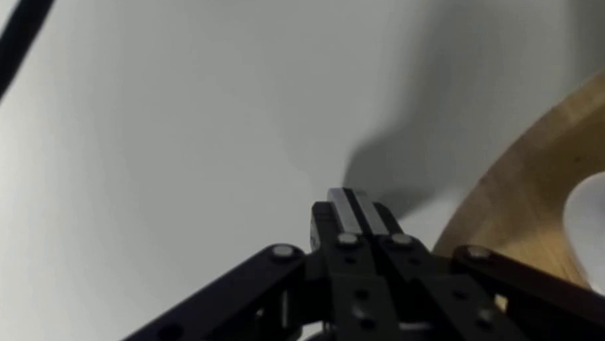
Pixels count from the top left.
Question: If I'm looking through this camera, how far away is the round brown wooden plate located at column 503, row 204, in cm? No need to be exact.
Answer: Roughly 16 centimeters.

Question: If I'm looking through this camera, how far away is the surface at column 350, row 174, in cm? No need to be exact.
Answer: Roughly 17 centimeters.

Question: If I'm looking through this camera, how far away is the surface at column 227, row 304, in cm? No need to be exact.
Answer: Roughly 10 centimeters.

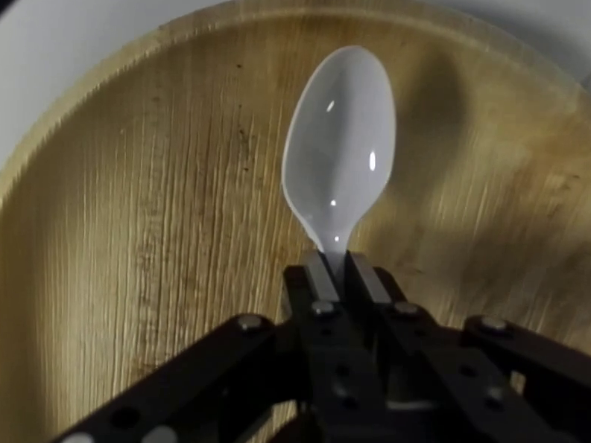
Question: If I'm looking through this camera, how far away is the surface at column 13, row 294, in cm? No need to be exact.
Answer: Roughly 18 centimeters.

Question: If I'm looking through this camera, how far away is the surface at column 457, row 35, in cm? No need to be exact.
Answer: Roughly 18 centimeters.

Question: If I'm looking through this camera, how far away is the white spoon located at column 339, row 140, in cm? No need to be exact.
Answer: Roughly 17 centimeters.

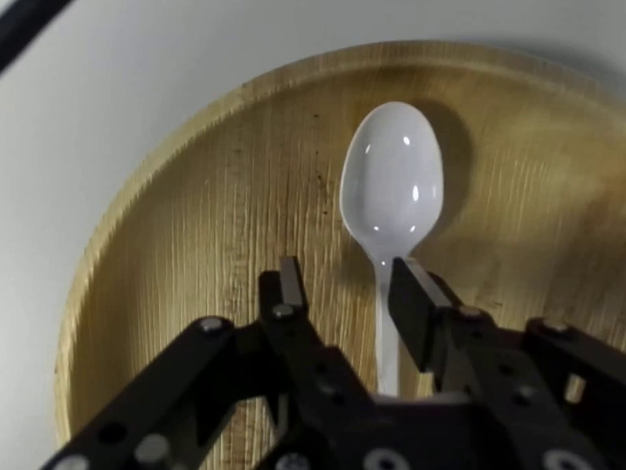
Question: If I'm looking through this camera, how far away is the white plastic spoon located at column 394, row 175, in cm? No need to be exact.
Answer: Roughly 18 centimeters.

Question: If I'm looking through this camera, how far away is the surface at column 389, row 230, in cm? No need to be exact.
Answer: Roughly 19 centimeters.

Question: If I'm looking through this camera, how far away is the brown round plate located at column 190, row 259, in cm? No need to be exact.
Answer: Roughly 19 centimeters.

